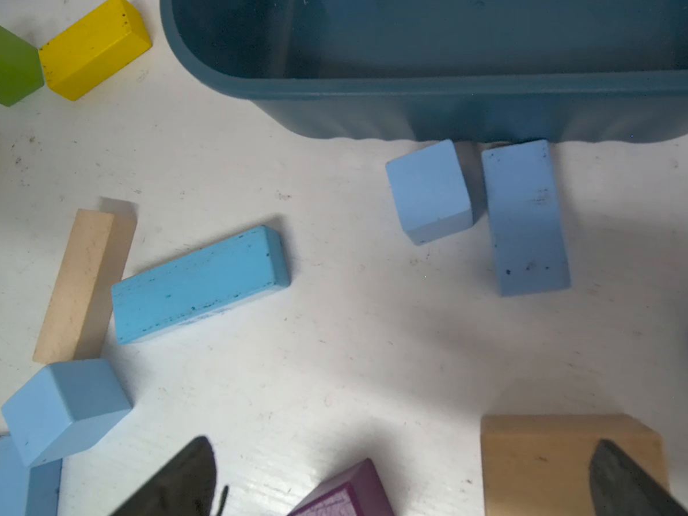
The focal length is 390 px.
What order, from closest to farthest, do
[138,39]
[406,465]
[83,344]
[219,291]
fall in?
[406,465]
[219,291]
[83,344]
[138,39]

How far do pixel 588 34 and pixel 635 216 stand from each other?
0.084 metres

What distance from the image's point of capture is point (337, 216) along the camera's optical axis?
196 millimetres

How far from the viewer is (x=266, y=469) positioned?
189 millimetres

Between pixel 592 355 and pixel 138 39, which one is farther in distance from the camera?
pixel 138 39

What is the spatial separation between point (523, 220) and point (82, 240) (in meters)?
0.222

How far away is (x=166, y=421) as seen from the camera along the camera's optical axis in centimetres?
21.0

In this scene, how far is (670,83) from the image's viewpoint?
9.6 cm

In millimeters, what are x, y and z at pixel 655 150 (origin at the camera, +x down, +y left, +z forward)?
(-44, -138, 151)

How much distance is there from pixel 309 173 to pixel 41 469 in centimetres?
18.6

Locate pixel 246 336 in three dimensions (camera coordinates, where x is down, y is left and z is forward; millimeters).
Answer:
(36, 46, 202)

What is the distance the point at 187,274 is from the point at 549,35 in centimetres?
20.5

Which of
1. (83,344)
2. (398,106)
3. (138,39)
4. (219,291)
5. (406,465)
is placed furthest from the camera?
(138,39)

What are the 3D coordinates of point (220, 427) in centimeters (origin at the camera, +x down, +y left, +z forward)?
(7.5, 5.7, 20.0)

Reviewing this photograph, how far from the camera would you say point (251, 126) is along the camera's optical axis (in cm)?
22.0

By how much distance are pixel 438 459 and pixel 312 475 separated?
5.7 cm

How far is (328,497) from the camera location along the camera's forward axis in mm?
149

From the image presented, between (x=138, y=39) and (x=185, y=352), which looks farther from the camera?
(x=138, y=39)

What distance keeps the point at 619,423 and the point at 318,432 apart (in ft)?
0.408

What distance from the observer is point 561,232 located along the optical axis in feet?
0.482

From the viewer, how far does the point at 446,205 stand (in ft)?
0.496

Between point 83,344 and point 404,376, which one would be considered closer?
point 404,376

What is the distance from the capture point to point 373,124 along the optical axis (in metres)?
0.166
